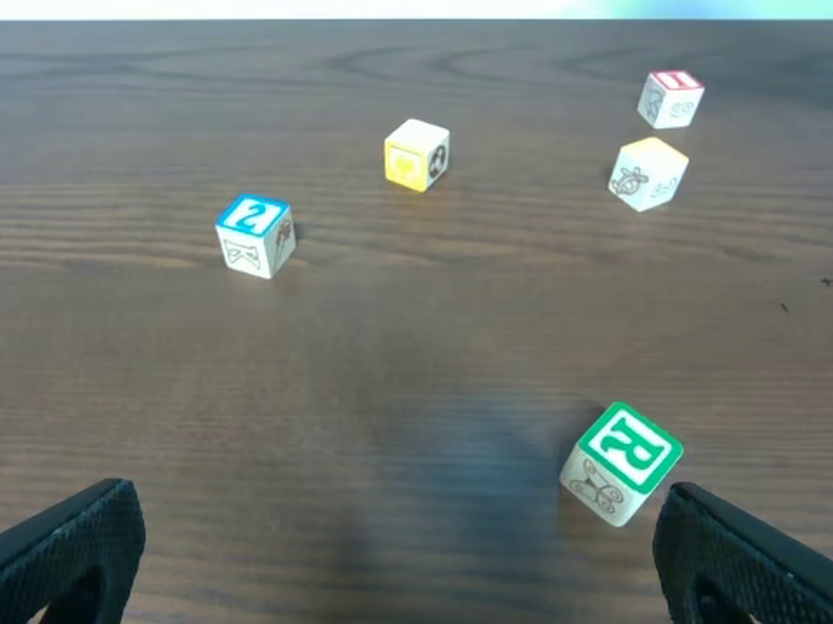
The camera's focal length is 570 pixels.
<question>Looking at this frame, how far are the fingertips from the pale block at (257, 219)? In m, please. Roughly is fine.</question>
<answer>0.22m.</answer>
